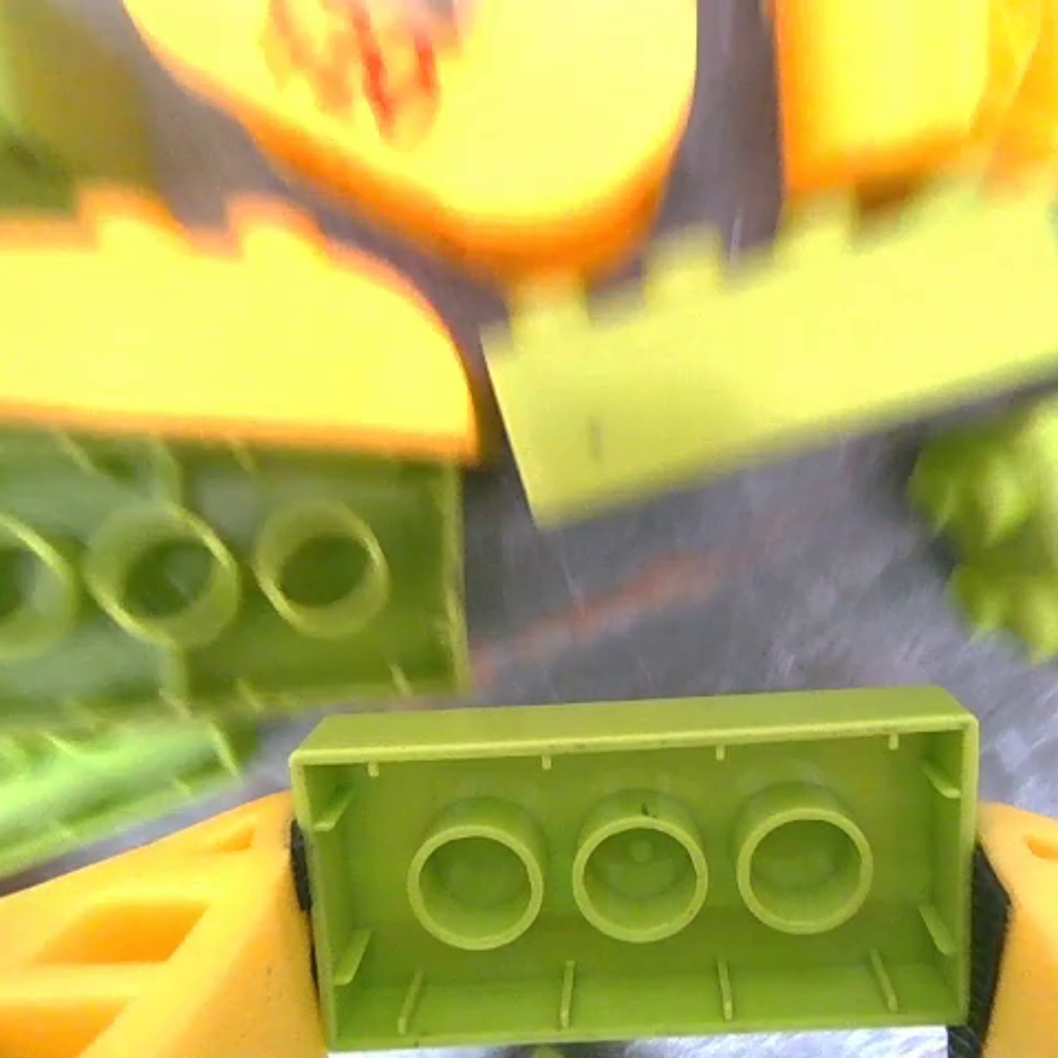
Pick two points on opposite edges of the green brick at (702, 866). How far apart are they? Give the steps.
Actual size ≈ 6.2 cm
Endpoints: (313, 885), (971, 853)
Apparent size = sqrt((971 - 313)^2 + (885 - 853)^2) = 659 px
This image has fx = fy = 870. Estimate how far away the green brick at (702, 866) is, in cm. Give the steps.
Depth = focal length * actual size / apparent size = 870 * 6.2 / 659 = 8.2 cm
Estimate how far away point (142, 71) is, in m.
0.117
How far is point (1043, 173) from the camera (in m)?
0.103
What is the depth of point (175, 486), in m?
0.093
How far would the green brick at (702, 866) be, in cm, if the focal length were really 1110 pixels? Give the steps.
Depth = focal length * actual size / apparent size = 1110 * 6.2 / 659 = 10.4 cm
